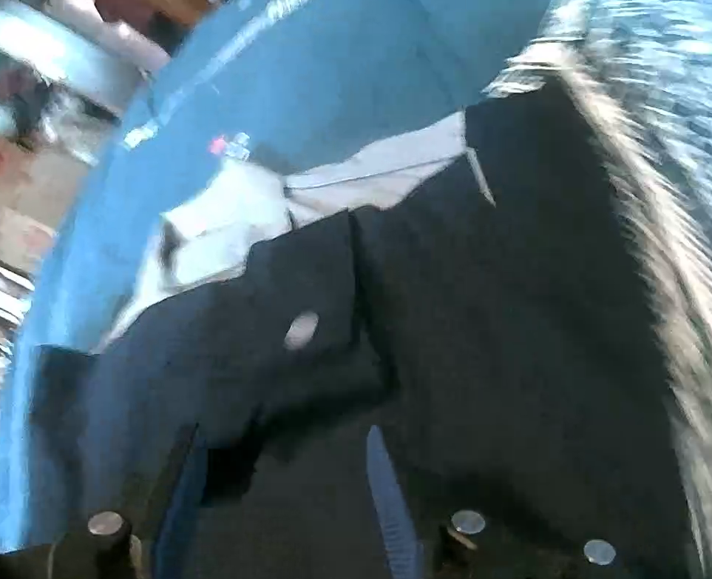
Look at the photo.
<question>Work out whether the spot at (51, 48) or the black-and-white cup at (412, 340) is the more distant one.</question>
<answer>I don't see the black-and-white cup anywhere in the frame.</answer>
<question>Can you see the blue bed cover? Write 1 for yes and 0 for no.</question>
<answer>1</answer>
